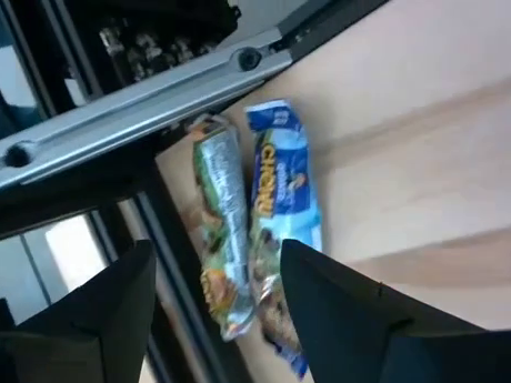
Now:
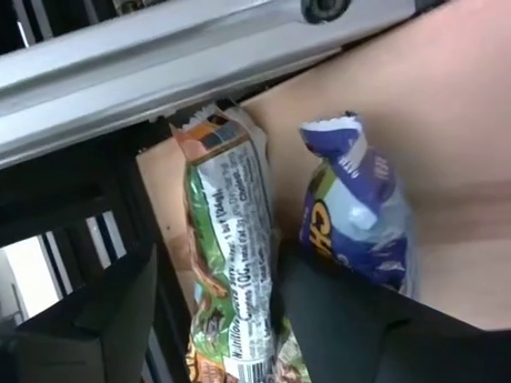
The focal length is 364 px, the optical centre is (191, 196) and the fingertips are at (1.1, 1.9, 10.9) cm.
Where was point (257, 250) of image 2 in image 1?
[236, 189]
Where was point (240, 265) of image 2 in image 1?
[227, 198]
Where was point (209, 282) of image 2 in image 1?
[211, 220]
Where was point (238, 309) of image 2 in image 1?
[229, 227]
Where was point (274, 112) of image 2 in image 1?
[238, 116]
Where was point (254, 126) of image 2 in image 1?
[229, 124]
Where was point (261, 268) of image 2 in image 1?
[239, 200]
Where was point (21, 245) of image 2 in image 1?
[69, 224]
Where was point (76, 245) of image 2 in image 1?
[114, 221]
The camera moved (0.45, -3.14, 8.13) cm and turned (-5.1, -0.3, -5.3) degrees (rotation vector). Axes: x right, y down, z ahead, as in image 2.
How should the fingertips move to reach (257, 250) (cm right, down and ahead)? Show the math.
In image 1: (236, 189)
Lens distortion: small
Without the rotation = (236, 189) rotated by (5.1, 0.3, 5.3) degrees = (240, 161)
Parallax in y = 161 - 250 = -89 px
Pixels from centre = 161 - 196 = -35 px
Depth = (focal length × move down - pixels from centre × move ahead) / parallax = (364 × (-3.14) - (-35) × 8.13) / (-89) = (-1142.96 - (-284.55)) / (-89) = -858.41 / (-89) = 9.6 cm
Right of the camera = (x - centre x) × depth / focal length = (257 - 191) × 9.6 / 364 = 1.7 cm
Down from the camera = (y - centre y) × depth / focal length = (250 - 196) × 9.6 / 364 = 1.4 cm
Offset = (right, down, depth) - fingertips = (1.7, 1.4, 9.6) - (1.1, 1.9, 10.9) = (0.6, -0.5, -1.3) cm
Between the fingers? yes
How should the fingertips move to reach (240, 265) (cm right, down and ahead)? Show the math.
In image 1: (227, 198)
Lens distortion: small
Without the rotation = (227, 198) rotated by (5.1, 0.3, 5.3) degrees = (230, 169)
Parallax in y = 169 - 265 = -96 px
Pixels from centre = 169 - 196 = -27 px
Depth = (focal length × move down - pixels from centre × move ahead) / parallax = (364 × (-3.14) - (-27) × 8.13) / (-96) = (-1142.96 - (-219.51)) / (-96) = -923.45 / (-96) = 9.6 cm
Right of the camera = (x - centre x) × depth / focal length = (240 - 191) × 9.6 / 364 = 1.3 cm
Down from the camera = (y - centre y) × depth / focal length = (265 - 196) × 9.6 / 364 = 1.8 cm
Offset = (right, down, depth) - fingertips = (1.3, 1.8, 9.6) - (1.1, 1.9, 10.9) = (0.2, -0.1, -1.3) cm
Between the fingers? yes
